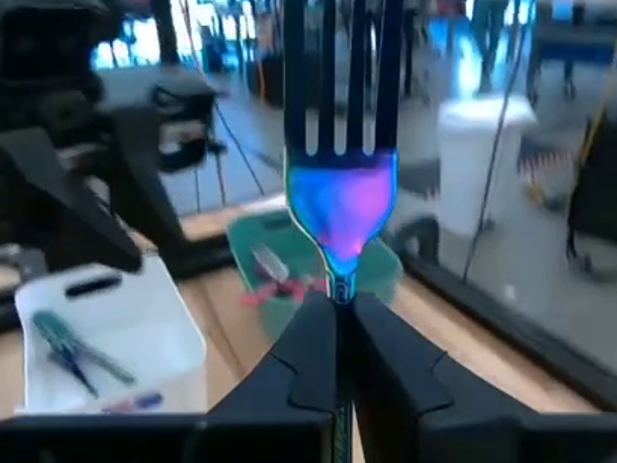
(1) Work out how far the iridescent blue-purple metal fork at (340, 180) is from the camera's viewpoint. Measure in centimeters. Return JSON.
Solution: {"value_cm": 9.9}
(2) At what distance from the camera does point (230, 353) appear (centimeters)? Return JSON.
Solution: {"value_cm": 49.4}
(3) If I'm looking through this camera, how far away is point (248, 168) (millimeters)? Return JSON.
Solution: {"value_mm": 3412}
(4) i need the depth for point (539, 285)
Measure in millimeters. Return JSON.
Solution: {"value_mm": 2052}
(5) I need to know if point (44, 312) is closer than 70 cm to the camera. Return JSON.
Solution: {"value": true}
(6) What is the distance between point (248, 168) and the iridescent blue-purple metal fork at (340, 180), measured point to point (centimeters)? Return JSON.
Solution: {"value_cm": 336.8}
